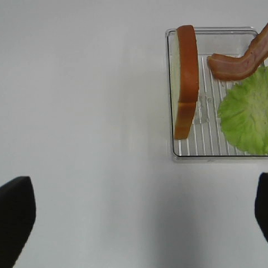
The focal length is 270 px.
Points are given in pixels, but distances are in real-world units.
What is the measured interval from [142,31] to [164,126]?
6.66 inches

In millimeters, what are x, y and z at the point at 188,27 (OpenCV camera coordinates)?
(60, -117, 298)

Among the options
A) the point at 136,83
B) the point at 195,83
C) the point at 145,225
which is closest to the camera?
the point at 195,83

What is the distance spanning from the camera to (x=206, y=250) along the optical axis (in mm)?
342

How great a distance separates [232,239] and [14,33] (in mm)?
445

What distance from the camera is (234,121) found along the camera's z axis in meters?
0.383

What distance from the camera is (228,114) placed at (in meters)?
0.388

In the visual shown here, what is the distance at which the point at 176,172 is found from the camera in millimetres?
374

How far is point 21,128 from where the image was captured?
1.306 ft

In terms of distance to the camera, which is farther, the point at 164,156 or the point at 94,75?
the point at 94,75

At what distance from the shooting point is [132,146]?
15.20 inches

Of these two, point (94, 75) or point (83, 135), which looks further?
point (94, 75)

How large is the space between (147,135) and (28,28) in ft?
0.880

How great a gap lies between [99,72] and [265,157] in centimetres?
26.6

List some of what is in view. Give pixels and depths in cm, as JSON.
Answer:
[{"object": "upright bread slice", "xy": [184, 78], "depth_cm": 27.7}]

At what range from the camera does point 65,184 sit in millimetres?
371

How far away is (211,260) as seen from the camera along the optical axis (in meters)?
0.338

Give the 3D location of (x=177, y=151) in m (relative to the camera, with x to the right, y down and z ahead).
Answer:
(0.060, 0.024, 0.383)
